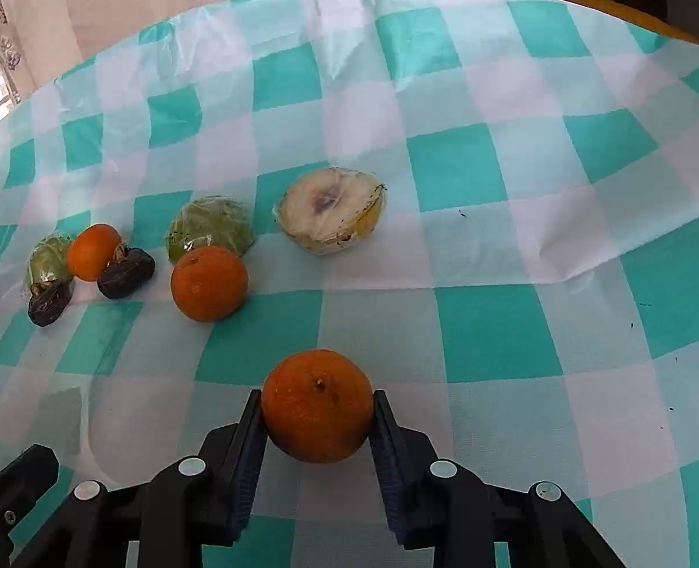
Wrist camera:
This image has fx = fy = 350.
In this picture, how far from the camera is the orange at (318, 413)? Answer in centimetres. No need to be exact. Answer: 9 cm
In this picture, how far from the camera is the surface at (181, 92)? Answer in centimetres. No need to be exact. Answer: 26 cm
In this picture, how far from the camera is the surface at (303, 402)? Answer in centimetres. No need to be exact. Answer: 10 cm
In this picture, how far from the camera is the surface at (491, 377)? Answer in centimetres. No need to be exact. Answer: 14 cm
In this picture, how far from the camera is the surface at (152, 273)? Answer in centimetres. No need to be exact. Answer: 21 cm
